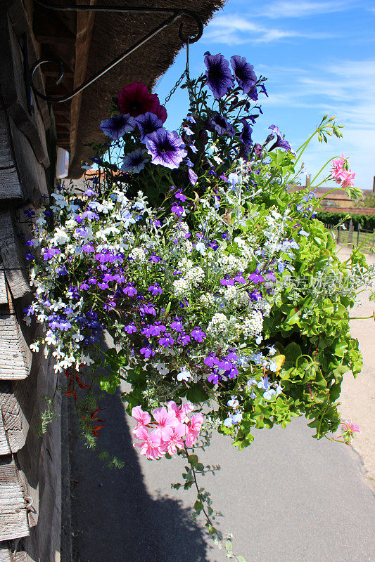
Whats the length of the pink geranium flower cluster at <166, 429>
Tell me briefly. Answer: Looks like 4.1 inches.
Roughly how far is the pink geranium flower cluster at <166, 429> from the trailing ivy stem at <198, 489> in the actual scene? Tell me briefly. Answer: Somewhere around 9.8 inches.
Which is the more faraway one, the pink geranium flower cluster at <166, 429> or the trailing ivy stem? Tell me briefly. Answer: The trailing ivy stem is more distant.
